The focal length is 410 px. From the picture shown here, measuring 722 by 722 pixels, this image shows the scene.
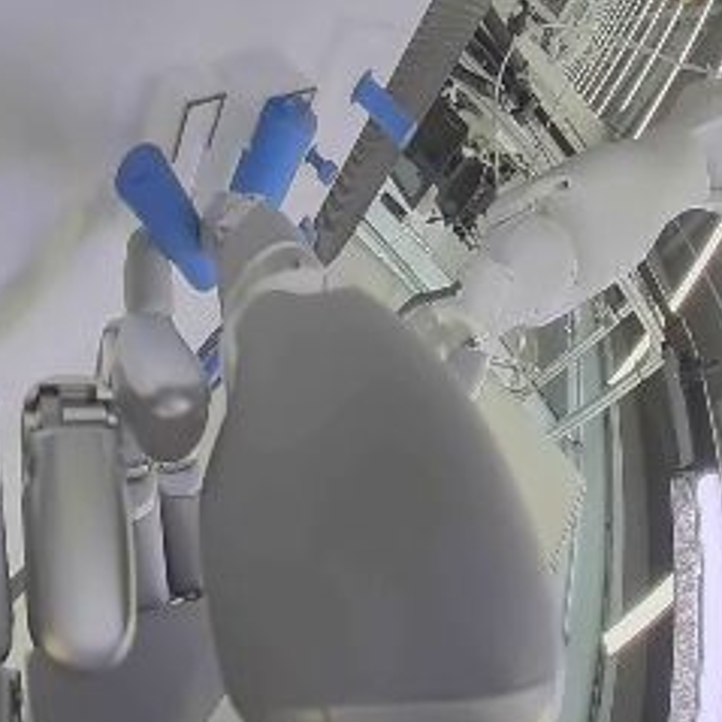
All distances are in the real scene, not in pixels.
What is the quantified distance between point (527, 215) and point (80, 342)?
39.8cm

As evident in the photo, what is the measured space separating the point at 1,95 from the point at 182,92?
0.063 metres

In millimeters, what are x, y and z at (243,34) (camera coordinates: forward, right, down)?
(119, -35, -91)

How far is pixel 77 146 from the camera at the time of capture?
0.083 m

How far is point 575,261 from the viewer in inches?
14.96

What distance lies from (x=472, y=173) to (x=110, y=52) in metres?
1.975

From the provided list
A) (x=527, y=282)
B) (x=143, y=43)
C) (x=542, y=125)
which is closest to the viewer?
(x=143, y=43)

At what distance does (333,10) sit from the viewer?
0.164m

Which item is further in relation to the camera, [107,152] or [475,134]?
[475,134]

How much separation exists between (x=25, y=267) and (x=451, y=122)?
1.951 meters

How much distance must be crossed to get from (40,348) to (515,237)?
1.299ft

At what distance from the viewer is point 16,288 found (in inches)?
3.52

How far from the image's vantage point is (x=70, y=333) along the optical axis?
0.431 feet

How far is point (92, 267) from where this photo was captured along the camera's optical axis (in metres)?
0.120

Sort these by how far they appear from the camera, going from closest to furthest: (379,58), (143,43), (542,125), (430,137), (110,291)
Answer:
(143,43) < (110,291) < (379,58) < (542,125) < (430,137)

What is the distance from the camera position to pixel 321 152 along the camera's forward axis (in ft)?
0.898

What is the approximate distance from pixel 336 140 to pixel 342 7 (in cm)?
11.8

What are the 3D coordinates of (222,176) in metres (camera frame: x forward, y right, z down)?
(0.144, -0.051, -0.057)

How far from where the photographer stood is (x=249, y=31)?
0.398 feet

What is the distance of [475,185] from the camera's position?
6.101ft

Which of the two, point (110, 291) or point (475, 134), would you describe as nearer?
point (110, 291)

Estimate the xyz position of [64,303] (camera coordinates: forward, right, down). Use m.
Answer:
(0.117, -0.104, -0.017)

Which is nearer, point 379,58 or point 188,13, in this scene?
point 188,13
